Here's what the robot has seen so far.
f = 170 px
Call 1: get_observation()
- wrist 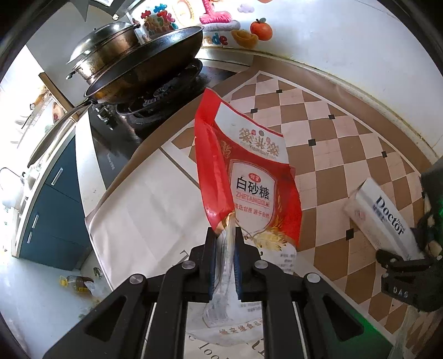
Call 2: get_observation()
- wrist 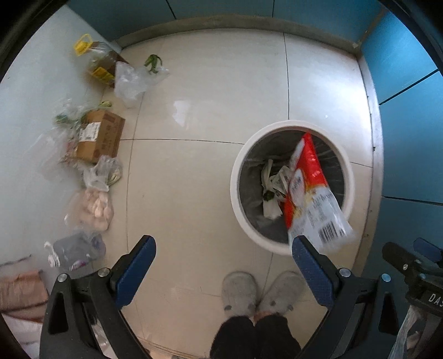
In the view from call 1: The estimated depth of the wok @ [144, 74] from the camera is 23.2 cm.
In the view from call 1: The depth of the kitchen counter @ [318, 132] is 22.7 cm.
